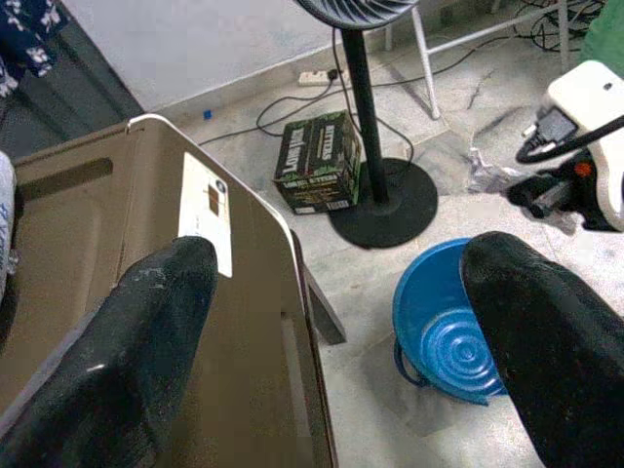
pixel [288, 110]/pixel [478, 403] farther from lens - Pixel [288, 110]
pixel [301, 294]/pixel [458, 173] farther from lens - Pixel [458, 173]
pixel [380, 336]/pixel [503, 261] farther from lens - Pixel [380, 336]
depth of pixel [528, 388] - 7 centimeters
